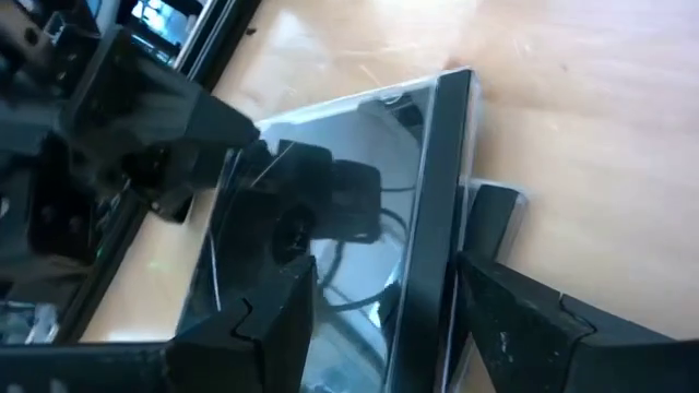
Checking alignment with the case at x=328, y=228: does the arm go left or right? Left, no doubt.
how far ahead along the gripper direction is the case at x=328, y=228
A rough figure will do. 5 centimetres or so.
